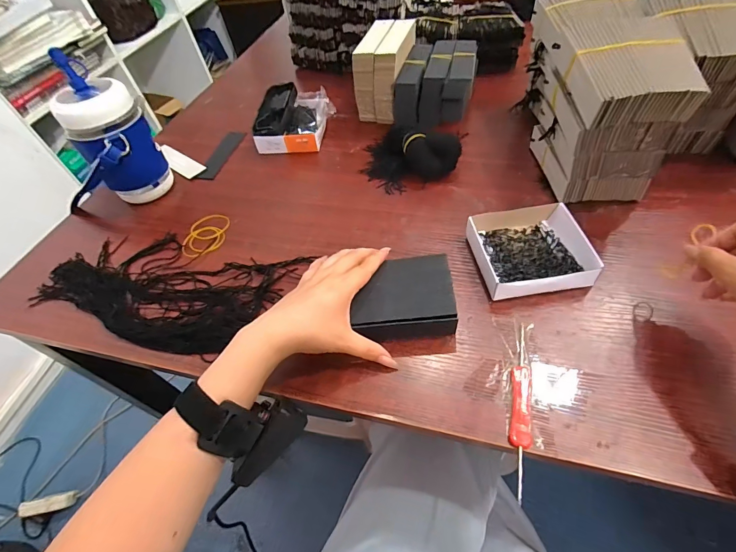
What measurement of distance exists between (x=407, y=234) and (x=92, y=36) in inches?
57.98

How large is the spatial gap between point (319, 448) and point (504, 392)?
0.816 m

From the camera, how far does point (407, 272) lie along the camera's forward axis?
1.192ft

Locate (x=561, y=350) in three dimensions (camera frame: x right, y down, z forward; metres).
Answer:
(0.173, 0.066, 0.334)

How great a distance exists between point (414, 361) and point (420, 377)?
0.015m

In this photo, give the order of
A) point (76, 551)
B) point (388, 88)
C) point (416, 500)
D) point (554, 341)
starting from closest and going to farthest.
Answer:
point (76, 551) → point (554, 341) → point (416, 500) → point (388, 88)

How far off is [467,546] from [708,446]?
23.5cm

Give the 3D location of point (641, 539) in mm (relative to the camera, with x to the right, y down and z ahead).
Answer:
(580, 559, 798)

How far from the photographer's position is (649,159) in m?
0.397

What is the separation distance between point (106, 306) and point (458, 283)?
1.268ft

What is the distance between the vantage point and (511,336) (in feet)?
1.141

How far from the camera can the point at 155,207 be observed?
533 mm

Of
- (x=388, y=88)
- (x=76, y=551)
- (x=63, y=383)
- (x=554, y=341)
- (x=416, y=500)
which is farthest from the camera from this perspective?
(x=63, y=383)

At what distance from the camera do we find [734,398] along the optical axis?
0.292 metres

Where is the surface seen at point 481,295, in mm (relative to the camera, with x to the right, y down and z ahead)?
(115, 19, 381)

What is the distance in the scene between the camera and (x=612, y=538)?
808 millimetres

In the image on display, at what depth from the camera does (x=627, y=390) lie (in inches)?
12.13

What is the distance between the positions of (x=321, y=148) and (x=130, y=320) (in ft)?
1.178

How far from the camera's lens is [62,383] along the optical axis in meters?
1.206

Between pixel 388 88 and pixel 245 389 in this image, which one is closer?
pixel 245 389

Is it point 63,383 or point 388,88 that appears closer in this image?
point 388,88

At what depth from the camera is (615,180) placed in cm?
42.0

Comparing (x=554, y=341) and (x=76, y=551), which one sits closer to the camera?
(x=76, y=551)
